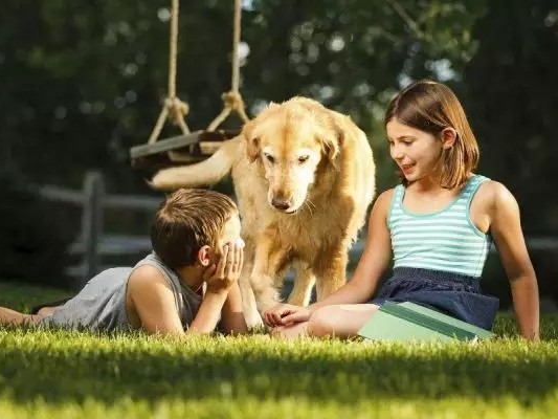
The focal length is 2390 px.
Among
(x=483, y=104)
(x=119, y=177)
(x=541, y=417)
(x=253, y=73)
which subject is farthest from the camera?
(x=119, y=177)

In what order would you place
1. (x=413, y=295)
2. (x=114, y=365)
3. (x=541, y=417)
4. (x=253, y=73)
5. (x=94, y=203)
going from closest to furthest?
(x=541, y=417) < (x=114, y=365) < (x=413, y=295) < (x=94, y=203) < (x=253, y=73)

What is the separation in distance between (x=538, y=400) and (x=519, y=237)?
11.8ft

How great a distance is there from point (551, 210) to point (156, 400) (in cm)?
4528

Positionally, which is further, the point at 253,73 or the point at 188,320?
the point at 253,73

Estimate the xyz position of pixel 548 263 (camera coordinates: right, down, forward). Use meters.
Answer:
(3.04, 0.61, 27.01)

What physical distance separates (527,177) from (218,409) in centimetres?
3637

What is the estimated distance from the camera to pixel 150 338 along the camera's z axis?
8.93 meters

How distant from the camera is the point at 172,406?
5889mm

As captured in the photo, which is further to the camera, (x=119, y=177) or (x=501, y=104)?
(x=119, y=177)

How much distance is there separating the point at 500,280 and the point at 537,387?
19047 mm

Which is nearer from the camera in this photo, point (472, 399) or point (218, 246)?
point (472, 399)

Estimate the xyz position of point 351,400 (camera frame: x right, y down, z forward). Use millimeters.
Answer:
(185, 490, 6134)

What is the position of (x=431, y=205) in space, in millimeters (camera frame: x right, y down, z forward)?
(643, -15, 10048)

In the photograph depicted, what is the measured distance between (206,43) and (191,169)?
30.0 metres

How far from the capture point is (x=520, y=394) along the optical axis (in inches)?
253

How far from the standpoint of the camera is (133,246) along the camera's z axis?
36675mm

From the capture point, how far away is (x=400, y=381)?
6.67 m

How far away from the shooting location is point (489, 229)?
9.96m

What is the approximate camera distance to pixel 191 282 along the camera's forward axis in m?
10.0

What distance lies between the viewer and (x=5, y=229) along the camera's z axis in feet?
83.2

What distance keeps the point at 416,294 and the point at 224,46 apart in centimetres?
3453

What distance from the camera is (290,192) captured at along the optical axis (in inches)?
426
